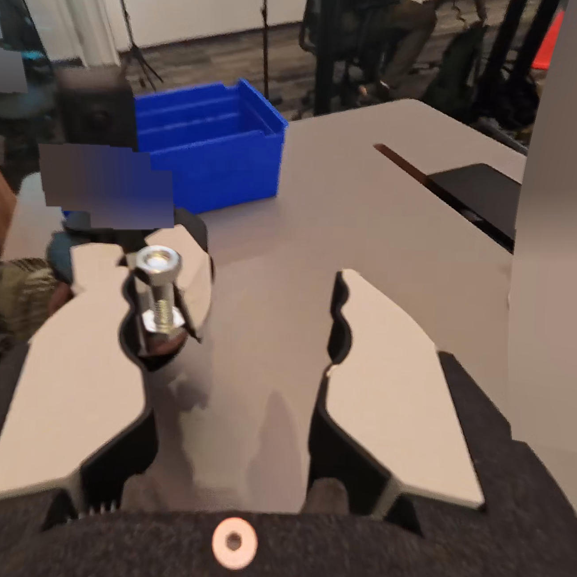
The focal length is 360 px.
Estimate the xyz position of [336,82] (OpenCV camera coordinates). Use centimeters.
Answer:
(31.7, -150.0, 272.9)

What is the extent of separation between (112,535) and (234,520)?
0.056 feet

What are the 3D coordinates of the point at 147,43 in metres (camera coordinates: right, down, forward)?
(-1.713, -2.916, 4.126)

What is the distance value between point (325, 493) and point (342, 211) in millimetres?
461

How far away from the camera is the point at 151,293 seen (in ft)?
0.435

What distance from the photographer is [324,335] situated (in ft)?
1.152

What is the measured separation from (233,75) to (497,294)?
369.0cm

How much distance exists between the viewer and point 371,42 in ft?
7.127

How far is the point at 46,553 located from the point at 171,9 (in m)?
5.307

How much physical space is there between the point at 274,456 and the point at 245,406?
0.047 meters

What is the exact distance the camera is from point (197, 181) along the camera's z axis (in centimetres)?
44.7

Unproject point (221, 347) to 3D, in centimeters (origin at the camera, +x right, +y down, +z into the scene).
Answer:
(-6.7, 5.7, 33.8)

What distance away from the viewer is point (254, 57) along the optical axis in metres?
3.791

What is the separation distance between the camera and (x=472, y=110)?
2.441 meters

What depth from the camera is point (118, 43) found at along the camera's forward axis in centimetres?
393.9

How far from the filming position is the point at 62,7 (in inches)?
135.34

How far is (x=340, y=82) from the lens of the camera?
2741 millimetres
